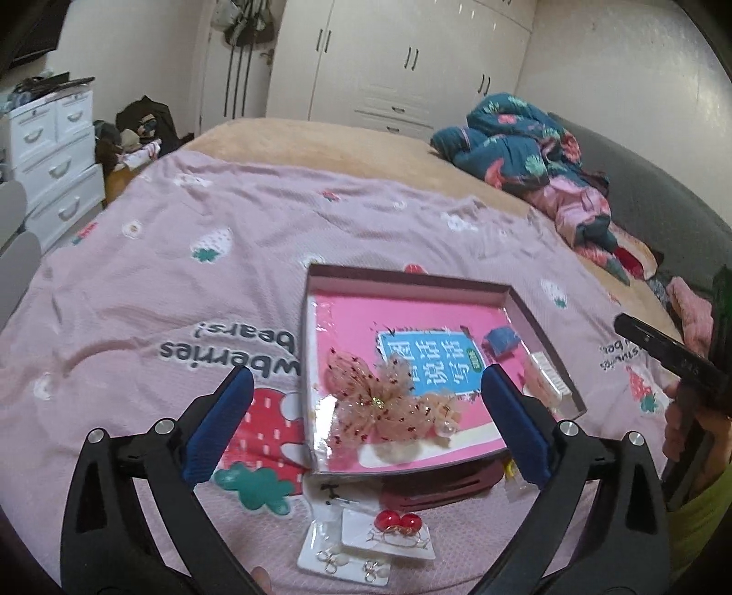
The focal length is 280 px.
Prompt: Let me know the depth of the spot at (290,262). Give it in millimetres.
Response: Around 351 millimetres.

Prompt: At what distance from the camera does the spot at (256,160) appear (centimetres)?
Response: Approximately 67.9 centimetres.

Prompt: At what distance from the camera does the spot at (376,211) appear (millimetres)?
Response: It's about 521 millimetres away.

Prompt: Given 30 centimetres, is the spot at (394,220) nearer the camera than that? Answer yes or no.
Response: No

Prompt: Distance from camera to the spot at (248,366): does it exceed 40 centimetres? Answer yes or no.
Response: No

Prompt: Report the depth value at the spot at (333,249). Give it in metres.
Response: The spot at (333,249) sits about 0.396 metres away.

